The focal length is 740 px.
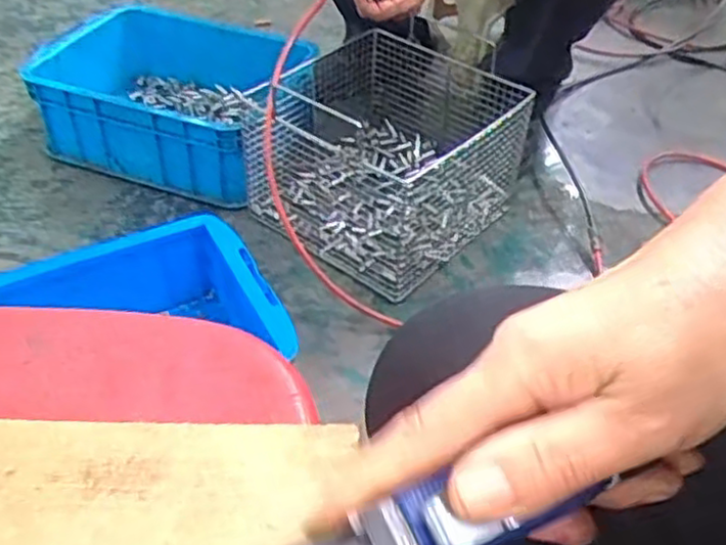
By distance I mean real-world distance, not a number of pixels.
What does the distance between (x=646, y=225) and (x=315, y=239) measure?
52.2 centimetres

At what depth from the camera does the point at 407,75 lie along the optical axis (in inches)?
48.26

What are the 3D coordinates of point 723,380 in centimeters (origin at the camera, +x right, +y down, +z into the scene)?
(9.5, 2.8, 19.7)

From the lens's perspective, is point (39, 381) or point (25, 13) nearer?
point (39, 381)

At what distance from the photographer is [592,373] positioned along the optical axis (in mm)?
202

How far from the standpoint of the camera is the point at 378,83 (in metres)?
1.23

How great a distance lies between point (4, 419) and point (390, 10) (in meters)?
0.85

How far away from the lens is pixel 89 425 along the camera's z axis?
0.27 m

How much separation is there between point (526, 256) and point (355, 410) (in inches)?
15.78

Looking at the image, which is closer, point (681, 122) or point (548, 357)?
point (548, 357)

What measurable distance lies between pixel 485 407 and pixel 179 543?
110 mm

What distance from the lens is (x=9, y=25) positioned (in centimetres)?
167.2

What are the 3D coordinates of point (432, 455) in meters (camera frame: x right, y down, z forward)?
(0.019, 0.052, 0.210)

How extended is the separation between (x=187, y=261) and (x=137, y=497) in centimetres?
73.2

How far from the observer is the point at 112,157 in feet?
4.00

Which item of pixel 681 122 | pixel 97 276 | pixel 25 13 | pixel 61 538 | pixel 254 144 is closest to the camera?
pixel 61 538

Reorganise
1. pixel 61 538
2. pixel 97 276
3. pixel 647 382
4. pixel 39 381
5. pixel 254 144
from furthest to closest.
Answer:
pixel 254 144, pixel 97 276, pixel 39 381, pixel 61 538, pixel 647 382

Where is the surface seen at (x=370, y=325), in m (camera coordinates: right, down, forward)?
(0.010, 0.071, 0.997)

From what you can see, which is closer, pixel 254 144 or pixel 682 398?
pixel 682 398

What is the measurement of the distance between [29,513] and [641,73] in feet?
5.08

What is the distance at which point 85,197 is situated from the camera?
1234mm

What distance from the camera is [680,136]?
1370 millimetres

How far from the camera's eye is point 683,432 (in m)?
0.20
